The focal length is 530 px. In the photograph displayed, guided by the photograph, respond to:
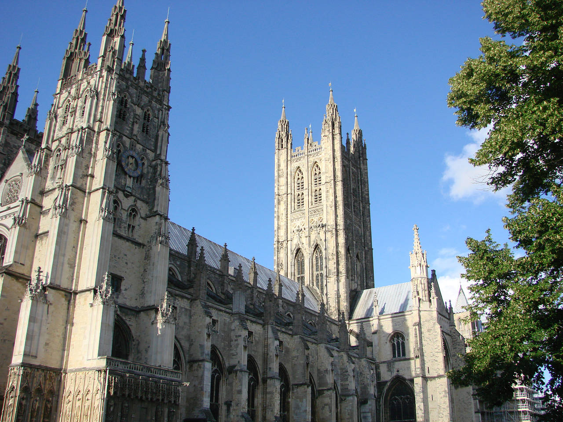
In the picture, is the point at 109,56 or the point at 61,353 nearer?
the point at 61,353

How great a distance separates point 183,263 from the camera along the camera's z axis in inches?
1411

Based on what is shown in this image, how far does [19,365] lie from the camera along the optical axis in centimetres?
2161

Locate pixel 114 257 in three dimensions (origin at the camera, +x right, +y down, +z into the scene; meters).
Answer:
(-8.42, 2.34, 26.55)

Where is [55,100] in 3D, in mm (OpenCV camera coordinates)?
(-13481, -6576, 31484)

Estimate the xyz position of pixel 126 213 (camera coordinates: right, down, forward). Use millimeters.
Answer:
(-8271, 129, 28141)

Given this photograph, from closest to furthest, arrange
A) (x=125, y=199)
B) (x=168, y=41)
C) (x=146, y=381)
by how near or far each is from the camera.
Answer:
(x=146, y=381)
(x=125, y=199)
(x=168, y=41)

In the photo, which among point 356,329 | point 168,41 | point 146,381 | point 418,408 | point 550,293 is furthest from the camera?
point 356,329

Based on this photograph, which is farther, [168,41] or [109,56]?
[168,41]

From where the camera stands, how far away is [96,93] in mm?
29438

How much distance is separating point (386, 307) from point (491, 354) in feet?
116

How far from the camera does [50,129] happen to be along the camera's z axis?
3014 centimetres

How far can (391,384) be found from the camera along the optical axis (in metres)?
46.3

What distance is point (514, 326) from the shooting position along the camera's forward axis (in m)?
16.5

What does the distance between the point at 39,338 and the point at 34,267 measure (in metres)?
4.35

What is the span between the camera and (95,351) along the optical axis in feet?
74.4

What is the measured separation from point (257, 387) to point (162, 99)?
1896 centimetres

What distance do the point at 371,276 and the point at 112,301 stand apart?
1572 inches

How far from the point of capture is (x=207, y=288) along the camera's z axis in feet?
119

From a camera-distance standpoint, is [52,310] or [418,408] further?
[418,408]

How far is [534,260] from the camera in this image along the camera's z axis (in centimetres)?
1614

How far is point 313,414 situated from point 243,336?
10.6m

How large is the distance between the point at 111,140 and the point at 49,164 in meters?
3.76
